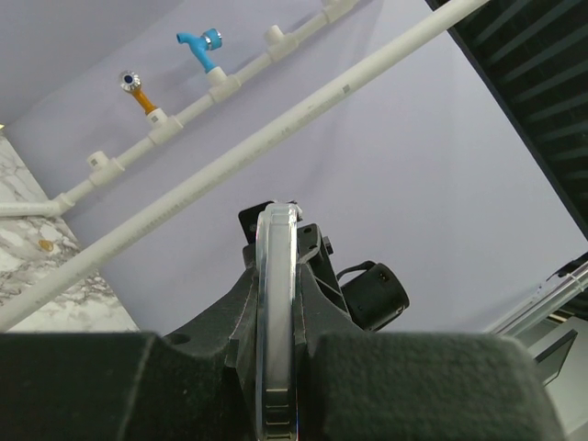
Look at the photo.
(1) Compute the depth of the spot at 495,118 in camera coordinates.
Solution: Roughly 79.6 centimetres from the viewpoint.
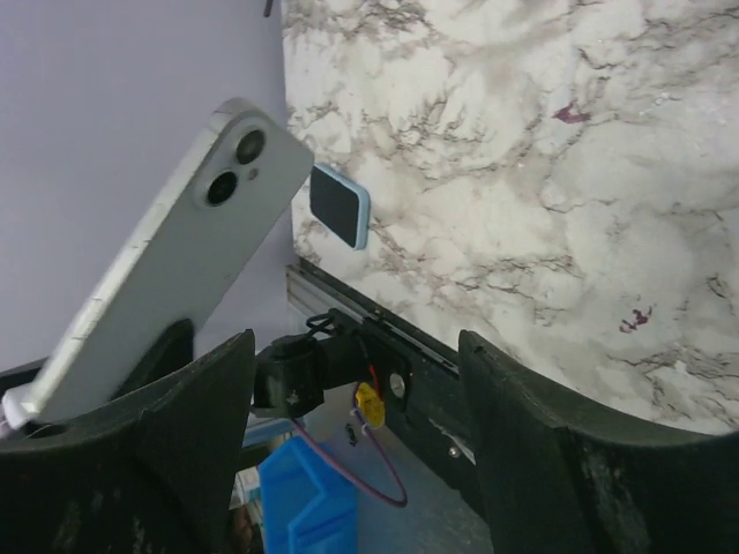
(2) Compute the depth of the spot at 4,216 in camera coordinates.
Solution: Roughly 59.7 centimetres from the viewpoint.
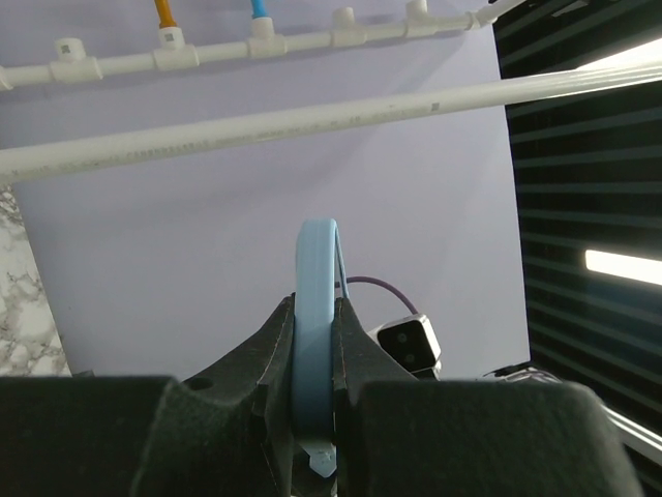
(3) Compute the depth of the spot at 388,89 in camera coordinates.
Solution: Roughly 80.3 centimetres from the viewpoint.
